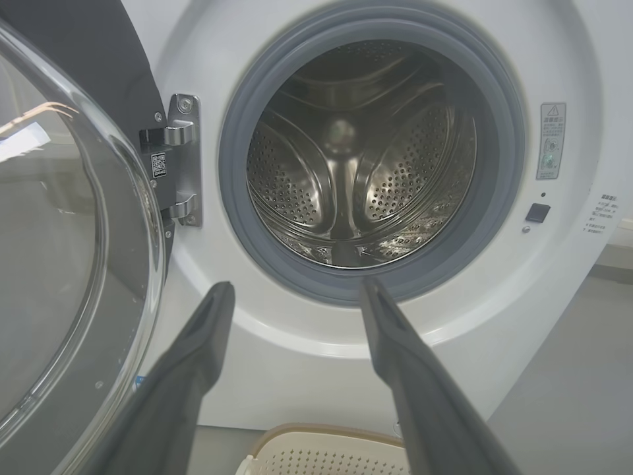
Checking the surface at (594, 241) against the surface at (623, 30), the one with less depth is the surface at (623, 30).
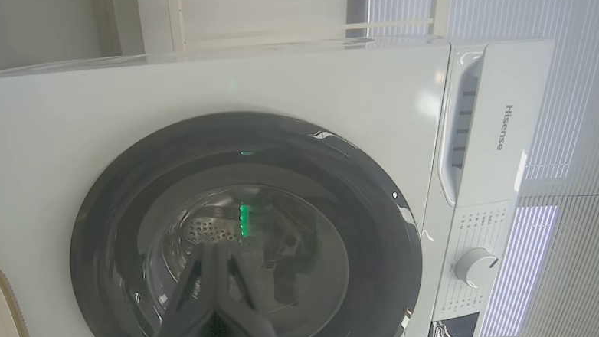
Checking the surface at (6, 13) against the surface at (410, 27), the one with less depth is the surface at (6, 13).
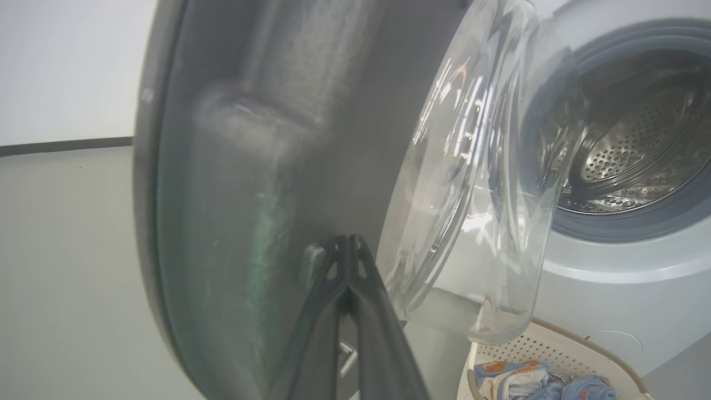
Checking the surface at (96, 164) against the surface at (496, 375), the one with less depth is the surface at (496, 375).
